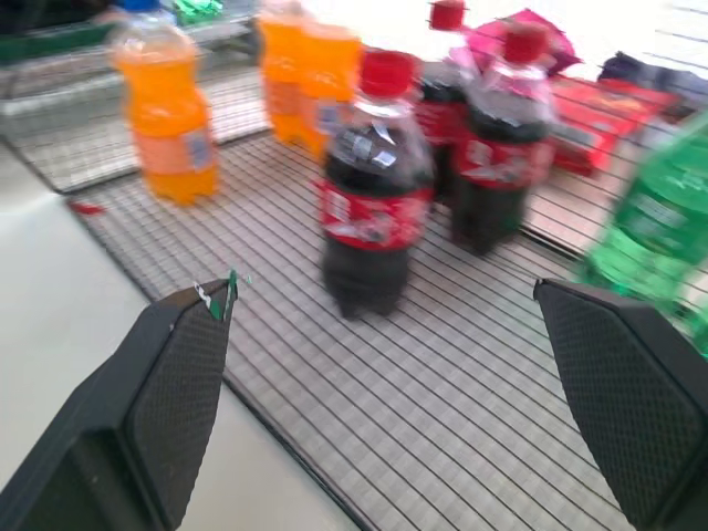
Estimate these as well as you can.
Q: Checking: how far is point [51, 83] from my camera right now?
A: 0.443m
Q: Tell me: the cola bottles seen at [372, 209] or point [189, 436], which is nearer the camera?
A: point [189, 436]
Q: Estimate the distance between the camera and point [230, 177].
A: 0.431m
Q: Out of point [585, 392] and point [372, 476], which is closer in?
A: point [585, 392]
Q: Compare the depth of point [627, 266] and point [429, 478]; which is closer to the camera?
A: point [429, 478]
Q: Now find how far point [627, 266] is from the cola bottles seen at [372, 209].
A: 0.158m
